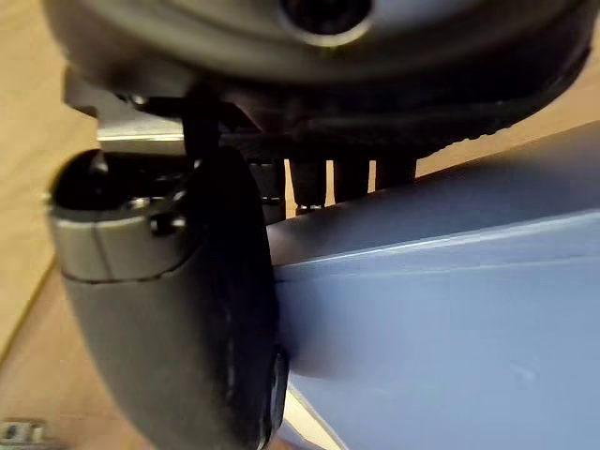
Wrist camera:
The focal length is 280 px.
Tell me the distance from the camera to the spot at pixel (142, 434).
Options: 141 millimeters | 93 millimeters | 61 millimeters | 40 millimeters

61 millimeters

In this picture, how far from the camera is the spot at pixel (341, 427)?
Options: 93 millimeters | 190 millimeters

93 millimeters

The spot at pixel (499, 124) — depth?
Options: 38 millimeters | 26 millimeters | 54 millimeters

54 millimeters

Less than 30 millimeters between the lens and the spot at pixel (276, 333)?
Options: Yes | No

No

How much distance separates the camera from the spot at pixel (255, 417)?
Options: 115 millimeters | 64 millimeters

64 millimeters

For this image, determine the depth of the spot at pixel (571, 109).
Options: 148 millimeters | 1287 millimeters | 626 millimeters | 305 millimeters

305 millimeters

Tell me the distance from the viewpoint to the spot at pixel (322, 213).
Options: 355 millimeters | 80 millimeters | 750 millimeters | 168 millimeters

80 millimeters

Taking depth into account, what's the distance between the spot at pixel (142, 434) and the spot at pixel (341, 427)?
Options: 101 millimeters | 61 millimeters

61 millimeters

